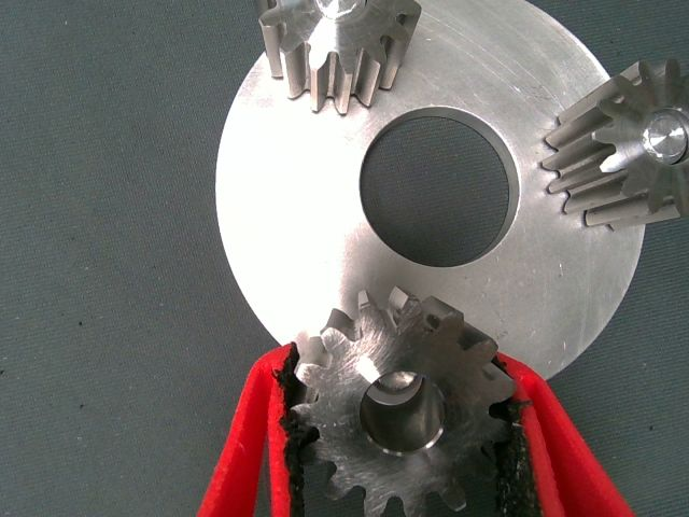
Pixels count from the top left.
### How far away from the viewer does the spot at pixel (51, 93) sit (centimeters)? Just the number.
12.6

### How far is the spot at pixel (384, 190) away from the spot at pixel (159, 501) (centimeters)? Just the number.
11.5

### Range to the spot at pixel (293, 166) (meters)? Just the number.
0.125

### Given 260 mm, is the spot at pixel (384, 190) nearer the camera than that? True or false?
True.

